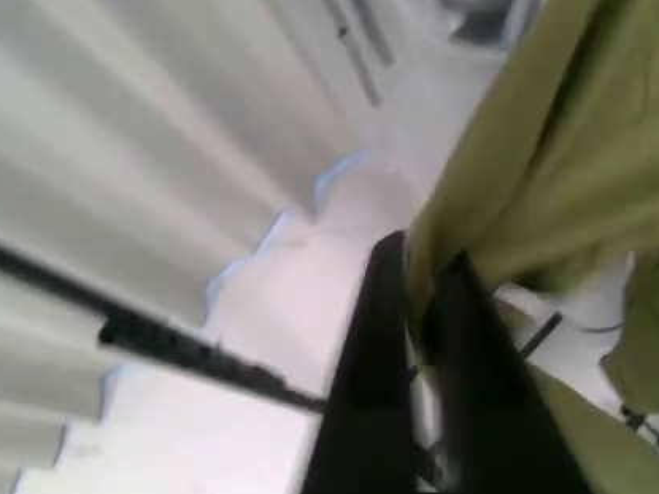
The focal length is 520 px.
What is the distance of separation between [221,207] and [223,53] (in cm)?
37.5

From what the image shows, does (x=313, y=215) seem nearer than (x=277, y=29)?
No

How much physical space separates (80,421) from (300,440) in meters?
0.642

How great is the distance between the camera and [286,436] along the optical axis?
3.777 feet

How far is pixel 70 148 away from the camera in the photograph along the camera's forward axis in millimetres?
1021

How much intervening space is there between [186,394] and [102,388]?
0.909 ft

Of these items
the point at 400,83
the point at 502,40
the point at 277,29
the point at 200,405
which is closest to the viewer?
the point at 502,40

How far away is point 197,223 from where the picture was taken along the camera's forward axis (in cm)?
129.6

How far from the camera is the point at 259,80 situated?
3.813 ft

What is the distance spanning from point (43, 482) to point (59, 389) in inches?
11.52

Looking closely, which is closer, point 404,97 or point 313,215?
point 404,97

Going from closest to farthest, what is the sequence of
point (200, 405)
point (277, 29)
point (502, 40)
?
point (502, 40), point (277, 29), point (200, 405)

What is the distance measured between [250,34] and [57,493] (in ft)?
4.048

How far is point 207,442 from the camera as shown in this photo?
123.5cm

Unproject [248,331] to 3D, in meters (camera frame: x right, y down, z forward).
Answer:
(-0.203, 0.215, 1.330)

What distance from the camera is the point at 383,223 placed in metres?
1.290

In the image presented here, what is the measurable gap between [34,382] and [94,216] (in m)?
0.454

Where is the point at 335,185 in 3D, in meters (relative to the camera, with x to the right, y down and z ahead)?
(0.021, -0.169, 1.429)

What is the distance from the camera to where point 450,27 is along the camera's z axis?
369mm

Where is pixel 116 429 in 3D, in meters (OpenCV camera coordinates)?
(-0.551, 0.477, 1.371)

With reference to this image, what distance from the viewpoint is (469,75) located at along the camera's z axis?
39.5cm

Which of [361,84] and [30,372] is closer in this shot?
[361,84]

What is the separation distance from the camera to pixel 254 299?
4.496 feet
